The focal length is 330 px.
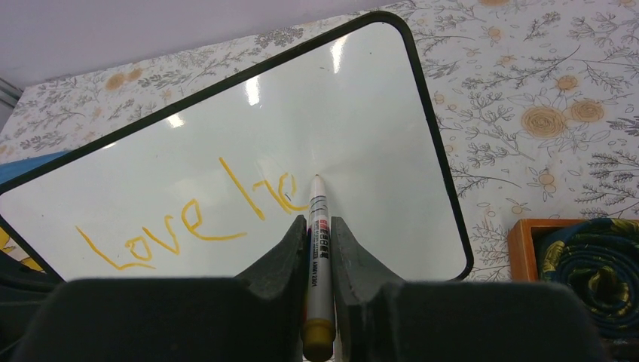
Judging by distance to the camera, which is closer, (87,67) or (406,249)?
(406,249)

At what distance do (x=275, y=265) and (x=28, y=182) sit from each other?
21.7 cm

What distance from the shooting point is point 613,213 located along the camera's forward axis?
27.8cm

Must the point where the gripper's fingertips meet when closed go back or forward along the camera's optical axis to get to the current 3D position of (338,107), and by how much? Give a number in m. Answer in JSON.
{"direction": "forward", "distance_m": 0.057}

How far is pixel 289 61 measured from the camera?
0.193 meters

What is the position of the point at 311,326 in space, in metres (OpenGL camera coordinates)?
(-0.003, -0.036, -0.084)

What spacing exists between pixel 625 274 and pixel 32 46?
33.42 inches

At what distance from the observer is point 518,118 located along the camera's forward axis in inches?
13.34

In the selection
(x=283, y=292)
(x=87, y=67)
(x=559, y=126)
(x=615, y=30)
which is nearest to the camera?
(x=283, y=292)

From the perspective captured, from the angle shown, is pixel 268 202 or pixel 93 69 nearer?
pixel 268 202

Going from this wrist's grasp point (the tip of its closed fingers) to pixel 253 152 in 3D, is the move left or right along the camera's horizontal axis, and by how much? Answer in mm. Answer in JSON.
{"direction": "left", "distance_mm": 45}

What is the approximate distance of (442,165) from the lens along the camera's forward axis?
0.228 metres

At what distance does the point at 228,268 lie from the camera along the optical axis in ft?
0.820

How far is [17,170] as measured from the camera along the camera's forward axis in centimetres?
51.4

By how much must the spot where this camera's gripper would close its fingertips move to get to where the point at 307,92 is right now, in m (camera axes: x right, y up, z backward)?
(-0.009, 0.075, -0.052)

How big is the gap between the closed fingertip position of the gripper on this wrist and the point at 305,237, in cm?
2.8

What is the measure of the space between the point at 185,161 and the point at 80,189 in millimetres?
74

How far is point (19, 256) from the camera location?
42.3 cm

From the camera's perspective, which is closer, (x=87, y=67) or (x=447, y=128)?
(x=447, y=128)

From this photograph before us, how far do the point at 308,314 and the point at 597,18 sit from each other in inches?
18.72

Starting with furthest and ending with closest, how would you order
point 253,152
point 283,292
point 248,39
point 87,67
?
point 87,67 → point 248,39 → point 253,152 → point 283,292

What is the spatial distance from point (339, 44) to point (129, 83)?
1.661ft

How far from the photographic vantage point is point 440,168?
23.0 cm

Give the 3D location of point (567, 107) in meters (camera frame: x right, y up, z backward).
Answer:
(0.251, 0.079, -0.330)

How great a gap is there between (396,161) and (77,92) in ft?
2.076

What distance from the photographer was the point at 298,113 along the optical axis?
20.6 centimetres

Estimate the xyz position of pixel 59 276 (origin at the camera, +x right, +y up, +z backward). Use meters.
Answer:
(-0.196, -0.068, -0.240)
